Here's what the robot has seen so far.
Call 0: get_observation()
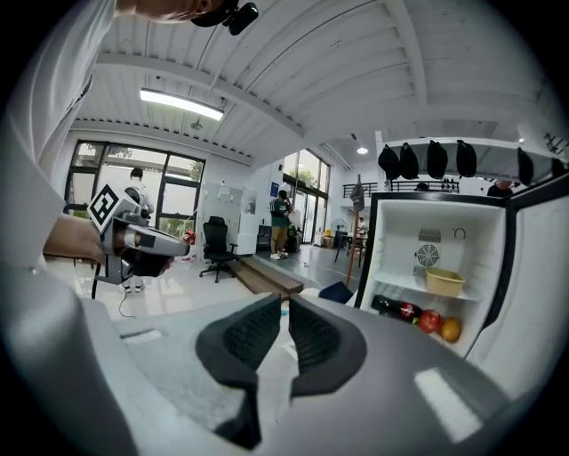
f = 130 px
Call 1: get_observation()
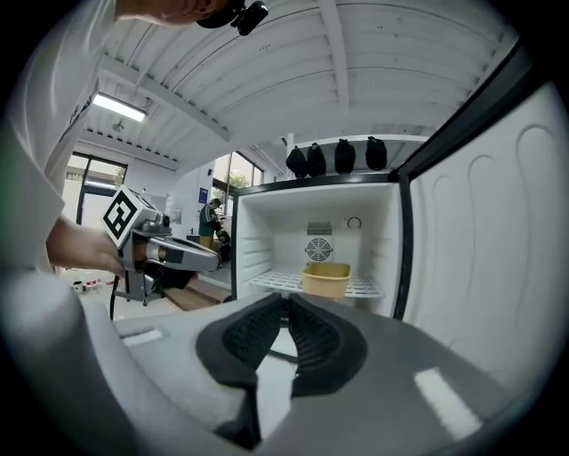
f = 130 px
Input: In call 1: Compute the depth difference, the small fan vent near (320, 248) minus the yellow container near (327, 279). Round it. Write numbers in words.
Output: nineteen centimetres
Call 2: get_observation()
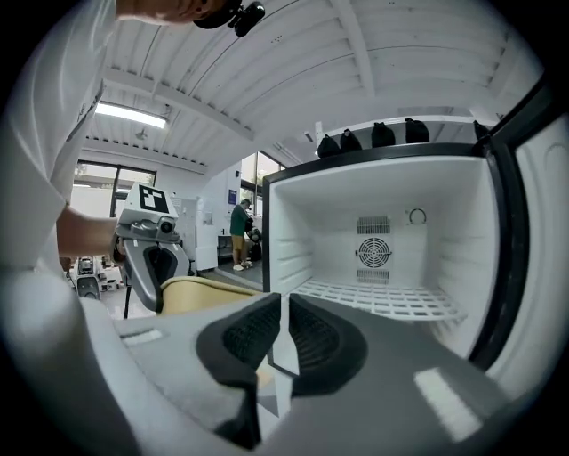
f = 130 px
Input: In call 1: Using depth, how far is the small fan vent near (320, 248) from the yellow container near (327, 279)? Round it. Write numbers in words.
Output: twenty centimetres
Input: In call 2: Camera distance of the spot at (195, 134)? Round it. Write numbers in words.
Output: one hundred eighty-seven centimetres
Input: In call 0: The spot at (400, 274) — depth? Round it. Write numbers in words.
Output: forty centimetres
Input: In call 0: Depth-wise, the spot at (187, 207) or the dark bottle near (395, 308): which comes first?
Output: the dark bottle near (395, 308)
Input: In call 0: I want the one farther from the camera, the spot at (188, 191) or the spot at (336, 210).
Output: the spot at (336, 210)
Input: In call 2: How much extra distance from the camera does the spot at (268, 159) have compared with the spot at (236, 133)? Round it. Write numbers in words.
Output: three hundred thirty-five centimetres
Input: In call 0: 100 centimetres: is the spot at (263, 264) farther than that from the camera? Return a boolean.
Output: true
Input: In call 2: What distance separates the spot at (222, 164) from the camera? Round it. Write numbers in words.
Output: two hundred eighty centimetres
